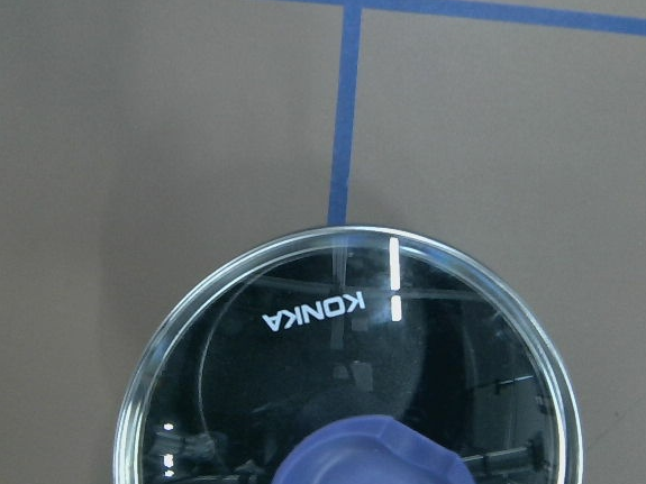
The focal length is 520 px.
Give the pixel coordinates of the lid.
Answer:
(300, 332)

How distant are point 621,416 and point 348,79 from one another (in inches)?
9.65

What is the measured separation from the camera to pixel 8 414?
27.8cm

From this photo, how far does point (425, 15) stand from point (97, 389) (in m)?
0.272

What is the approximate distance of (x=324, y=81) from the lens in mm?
286

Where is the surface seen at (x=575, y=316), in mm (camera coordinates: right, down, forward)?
(143, 42, 296)

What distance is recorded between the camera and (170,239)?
28.2 centimetres

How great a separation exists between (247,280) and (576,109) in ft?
0.685

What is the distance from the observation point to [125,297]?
28.1 centimetres

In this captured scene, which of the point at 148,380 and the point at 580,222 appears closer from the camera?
the point at 148,380

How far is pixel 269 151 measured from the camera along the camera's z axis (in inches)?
11.21

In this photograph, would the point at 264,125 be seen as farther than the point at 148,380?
Yes

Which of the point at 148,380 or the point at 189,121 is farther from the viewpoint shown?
the point at 189,121

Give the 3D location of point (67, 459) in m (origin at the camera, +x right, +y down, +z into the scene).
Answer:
(-0.137, 0.117, 0.280)

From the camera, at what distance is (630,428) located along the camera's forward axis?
0.298m

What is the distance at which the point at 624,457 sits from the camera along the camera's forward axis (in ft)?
0.977

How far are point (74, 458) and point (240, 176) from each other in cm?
17.6

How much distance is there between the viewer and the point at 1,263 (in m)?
0.277

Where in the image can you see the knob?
[372, 467]
